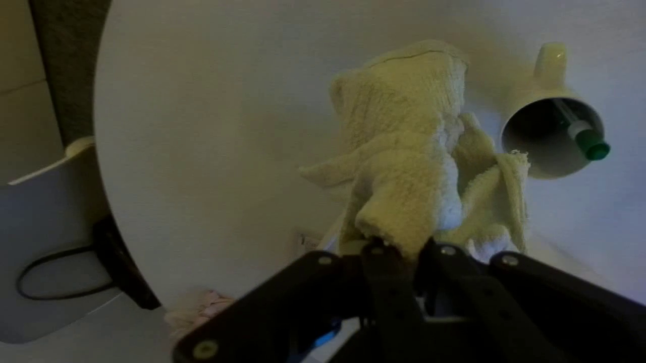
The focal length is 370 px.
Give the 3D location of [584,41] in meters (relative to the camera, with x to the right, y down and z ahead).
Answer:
(0.255, -0.140, 0.365)

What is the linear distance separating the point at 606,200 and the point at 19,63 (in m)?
2.085

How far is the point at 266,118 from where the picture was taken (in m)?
0.547

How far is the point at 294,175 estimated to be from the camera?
585mm

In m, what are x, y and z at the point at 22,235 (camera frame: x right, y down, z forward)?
(-0.738, 0.128, 0.907)

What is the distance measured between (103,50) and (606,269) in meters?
0.798

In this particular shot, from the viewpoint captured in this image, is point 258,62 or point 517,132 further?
point 258,62

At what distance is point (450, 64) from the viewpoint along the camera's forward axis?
0.560 ft

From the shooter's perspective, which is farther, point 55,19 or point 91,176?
point 55,19

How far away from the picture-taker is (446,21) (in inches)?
15.66

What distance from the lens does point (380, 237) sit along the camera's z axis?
13.7cm

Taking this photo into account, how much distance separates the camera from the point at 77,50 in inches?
62.46

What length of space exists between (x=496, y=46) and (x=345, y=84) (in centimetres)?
29.8

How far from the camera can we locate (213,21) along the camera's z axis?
0.496 meters

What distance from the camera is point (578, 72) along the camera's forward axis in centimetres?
37.9

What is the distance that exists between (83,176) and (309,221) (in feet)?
2.280

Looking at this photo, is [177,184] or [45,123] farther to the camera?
[45,123]

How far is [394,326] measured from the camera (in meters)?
0.084

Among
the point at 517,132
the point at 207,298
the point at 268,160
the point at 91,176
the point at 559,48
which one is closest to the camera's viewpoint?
the point at 559,48

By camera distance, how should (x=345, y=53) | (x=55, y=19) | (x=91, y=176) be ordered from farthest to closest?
(x=55, y=19), (x=91, y=176), (x=345, y=53)

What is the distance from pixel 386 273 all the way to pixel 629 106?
1.347 ft

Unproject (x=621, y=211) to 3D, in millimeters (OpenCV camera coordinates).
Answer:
(349, 33, 436)

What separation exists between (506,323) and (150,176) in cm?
73.9
